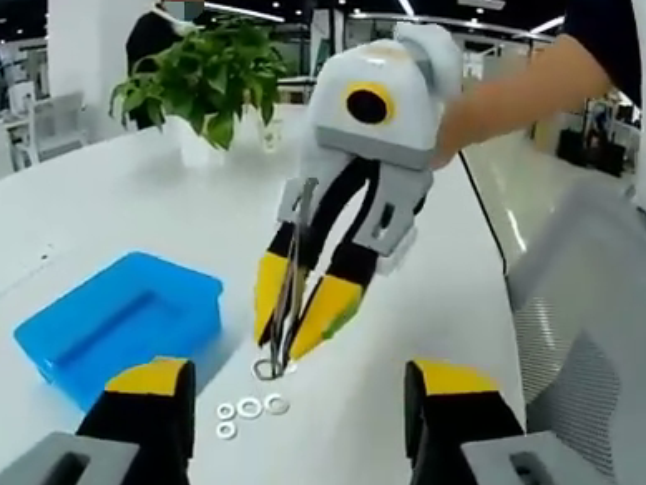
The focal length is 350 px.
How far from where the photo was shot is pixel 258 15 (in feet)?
15.350

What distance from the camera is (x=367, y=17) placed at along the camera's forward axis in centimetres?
508.6

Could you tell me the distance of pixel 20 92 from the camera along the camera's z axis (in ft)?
7.105

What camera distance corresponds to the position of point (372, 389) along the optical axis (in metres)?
0.271

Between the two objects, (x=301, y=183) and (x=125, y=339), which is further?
(x=125, y=339)

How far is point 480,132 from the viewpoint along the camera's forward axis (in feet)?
0.865

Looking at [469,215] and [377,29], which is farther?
[377,29]

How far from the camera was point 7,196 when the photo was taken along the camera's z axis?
56.3cm

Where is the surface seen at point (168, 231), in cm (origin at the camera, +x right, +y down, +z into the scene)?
(-23.0, -1.3, 48.8)

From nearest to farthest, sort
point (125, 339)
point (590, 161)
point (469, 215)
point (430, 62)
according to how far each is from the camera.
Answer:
1. point (430, 62)
2. point (125, 339)
3. point (469, 215)
4. point (590, 161)

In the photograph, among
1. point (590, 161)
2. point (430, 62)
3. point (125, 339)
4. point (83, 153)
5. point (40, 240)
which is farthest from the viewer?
point (590, 161)

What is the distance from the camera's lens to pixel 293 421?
24.0cm

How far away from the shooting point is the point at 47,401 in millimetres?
205

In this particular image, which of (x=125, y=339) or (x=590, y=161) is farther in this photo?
(x=590, y=161)

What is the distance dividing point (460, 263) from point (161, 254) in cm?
39.9

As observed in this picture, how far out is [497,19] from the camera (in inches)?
185.18

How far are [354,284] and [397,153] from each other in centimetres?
8.1

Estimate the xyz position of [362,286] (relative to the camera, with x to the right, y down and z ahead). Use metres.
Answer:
(0.020, 0.022, 0.177)

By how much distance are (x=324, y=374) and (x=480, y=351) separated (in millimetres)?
152

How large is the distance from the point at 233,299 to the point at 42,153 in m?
2.502

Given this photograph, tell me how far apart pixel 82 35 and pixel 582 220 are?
11.999 ft

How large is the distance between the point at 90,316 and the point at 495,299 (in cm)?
43.8

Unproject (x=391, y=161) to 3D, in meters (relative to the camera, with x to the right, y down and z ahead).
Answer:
(0.042, -0.048, 0.207)
